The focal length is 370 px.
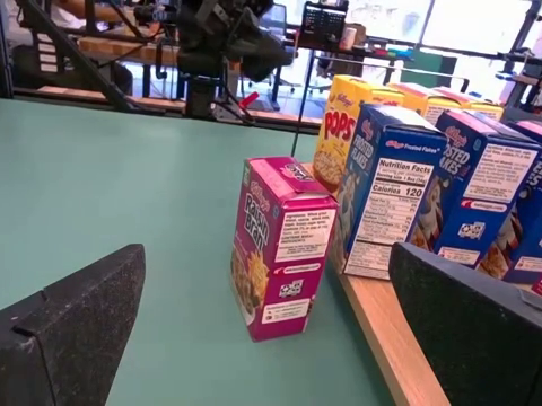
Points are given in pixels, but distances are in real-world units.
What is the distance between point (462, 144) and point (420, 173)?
1.68 inches

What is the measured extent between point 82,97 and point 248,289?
22.93 inches

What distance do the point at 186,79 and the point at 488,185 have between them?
54.2 cm

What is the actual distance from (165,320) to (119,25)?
1768 millimetres

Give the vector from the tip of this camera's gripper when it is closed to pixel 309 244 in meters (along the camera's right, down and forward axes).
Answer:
(0.023, 0.009, 0.143)

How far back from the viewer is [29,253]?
0.32 m

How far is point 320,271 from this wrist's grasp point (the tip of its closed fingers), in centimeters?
16.7

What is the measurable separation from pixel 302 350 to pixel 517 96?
402.8 centimetres

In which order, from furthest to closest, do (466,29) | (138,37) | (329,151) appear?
1. (466,29)
2. (138,37)
3. (329,151)

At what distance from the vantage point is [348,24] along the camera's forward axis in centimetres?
347.1

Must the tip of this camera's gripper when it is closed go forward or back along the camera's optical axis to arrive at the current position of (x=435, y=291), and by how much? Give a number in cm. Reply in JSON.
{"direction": "back", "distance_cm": 2.0}

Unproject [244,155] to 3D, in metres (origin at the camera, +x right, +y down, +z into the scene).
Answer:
(-0.046, -0.081, 0.624)

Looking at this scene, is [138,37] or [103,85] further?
[138,37]

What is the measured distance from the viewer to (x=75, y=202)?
405 mm

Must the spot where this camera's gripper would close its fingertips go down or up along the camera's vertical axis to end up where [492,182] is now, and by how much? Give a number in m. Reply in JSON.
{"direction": "up", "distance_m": 0.034}

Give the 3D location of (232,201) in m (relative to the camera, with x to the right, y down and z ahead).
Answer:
(-0.051, -0.002, 0.481)

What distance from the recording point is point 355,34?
3450mm

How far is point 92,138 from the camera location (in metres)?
0.56

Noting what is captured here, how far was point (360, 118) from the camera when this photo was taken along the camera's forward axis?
11.75 inches

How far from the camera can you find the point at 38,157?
1.552 ft

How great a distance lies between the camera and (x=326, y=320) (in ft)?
1.08

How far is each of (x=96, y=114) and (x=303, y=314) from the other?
0.56 m

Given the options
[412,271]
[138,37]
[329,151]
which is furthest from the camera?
[138,37]

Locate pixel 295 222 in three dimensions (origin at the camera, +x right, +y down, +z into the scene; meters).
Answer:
(0.015, 0.013, 0.238)

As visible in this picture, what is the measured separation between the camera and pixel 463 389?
8.2cm

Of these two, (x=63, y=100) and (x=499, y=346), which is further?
(x=63, y=100)

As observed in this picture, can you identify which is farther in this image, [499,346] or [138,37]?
[138,37]
